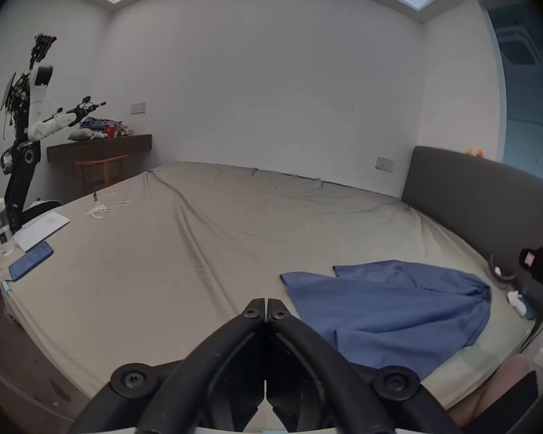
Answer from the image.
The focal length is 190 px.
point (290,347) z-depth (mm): 68
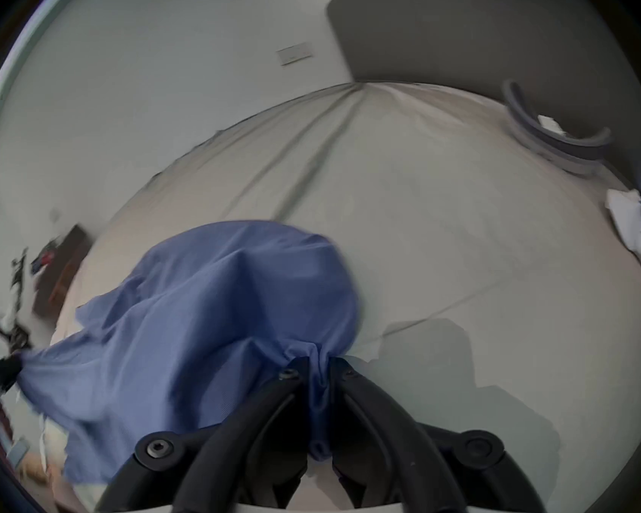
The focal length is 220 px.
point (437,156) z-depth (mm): 191
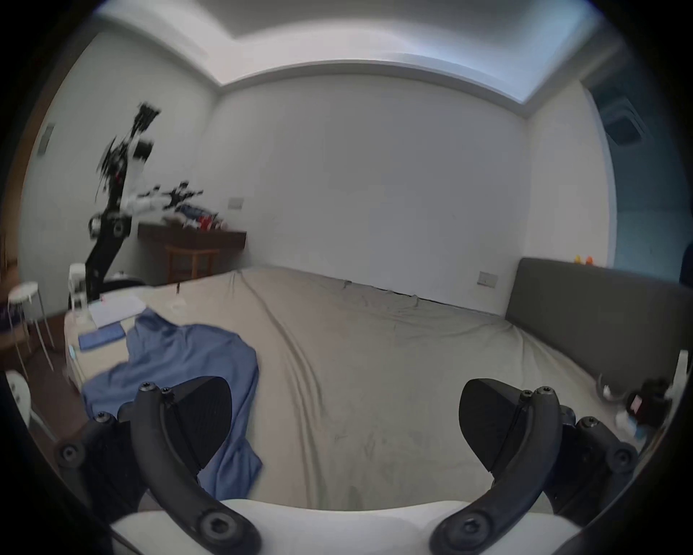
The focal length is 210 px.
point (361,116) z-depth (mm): 1301
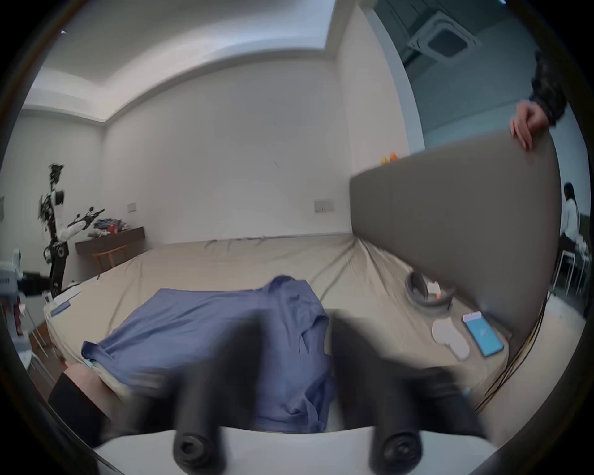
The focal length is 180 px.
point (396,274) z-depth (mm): 684
